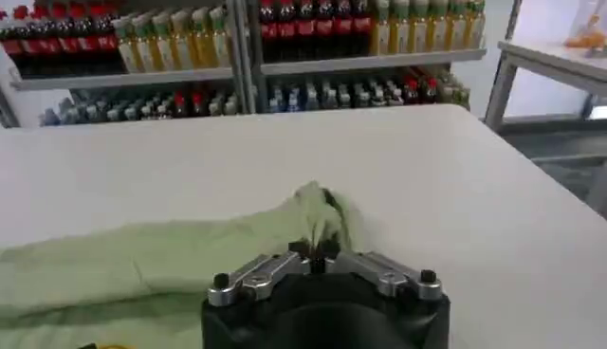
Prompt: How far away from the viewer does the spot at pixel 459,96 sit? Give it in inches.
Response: That's 52.0 in.

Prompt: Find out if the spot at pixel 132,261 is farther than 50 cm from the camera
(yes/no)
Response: No.

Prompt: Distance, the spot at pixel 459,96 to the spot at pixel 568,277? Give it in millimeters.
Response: My estimate is 1231 mm.

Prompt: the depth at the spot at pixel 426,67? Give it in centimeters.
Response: I'd estimate 145.7 cm.

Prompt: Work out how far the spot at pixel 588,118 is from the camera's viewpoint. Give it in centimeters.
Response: 213.5 cm or so.

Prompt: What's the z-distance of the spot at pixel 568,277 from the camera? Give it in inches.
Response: Estimated at 10.0 in.

